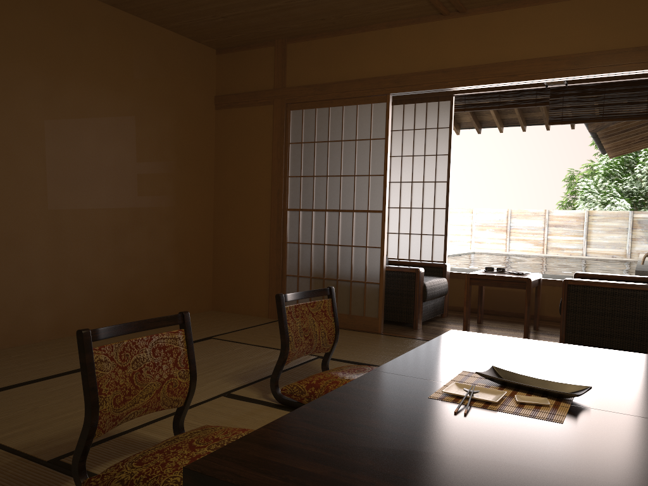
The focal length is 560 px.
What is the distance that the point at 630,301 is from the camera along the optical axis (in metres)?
4.00

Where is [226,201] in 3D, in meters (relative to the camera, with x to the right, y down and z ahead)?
(-0.93, -0.50, 5.35)

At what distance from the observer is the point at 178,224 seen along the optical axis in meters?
5.04

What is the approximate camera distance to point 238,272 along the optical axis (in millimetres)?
5308

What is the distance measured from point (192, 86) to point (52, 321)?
7.85ft

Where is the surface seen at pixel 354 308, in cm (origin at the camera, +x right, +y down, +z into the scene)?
(42, 75, 772)

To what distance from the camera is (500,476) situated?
1247 mm

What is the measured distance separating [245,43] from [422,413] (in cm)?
434

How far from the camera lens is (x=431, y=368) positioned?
2.16 m

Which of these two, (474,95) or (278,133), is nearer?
(278,133)

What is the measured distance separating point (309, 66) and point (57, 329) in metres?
2.92

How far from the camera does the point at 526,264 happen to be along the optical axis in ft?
27.6

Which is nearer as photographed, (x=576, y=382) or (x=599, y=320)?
(x=576, y=382)

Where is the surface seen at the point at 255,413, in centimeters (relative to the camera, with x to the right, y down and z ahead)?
(-32, 75, 263)

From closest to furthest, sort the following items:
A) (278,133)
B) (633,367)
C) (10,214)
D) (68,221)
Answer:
(633,367)
(10,214)
(68,221)
(278,133)

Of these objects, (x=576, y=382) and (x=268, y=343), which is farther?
(x=268, y=343)

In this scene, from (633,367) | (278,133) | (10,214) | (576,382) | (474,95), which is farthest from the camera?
(474,95)

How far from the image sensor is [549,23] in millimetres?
3877

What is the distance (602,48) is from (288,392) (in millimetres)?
3040

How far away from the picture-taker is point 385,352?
3925mm

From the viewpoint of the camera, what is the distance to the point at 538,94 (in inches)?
219

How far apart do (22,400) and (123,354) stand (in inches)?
46.1

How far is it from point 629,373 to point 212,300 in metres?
4.01
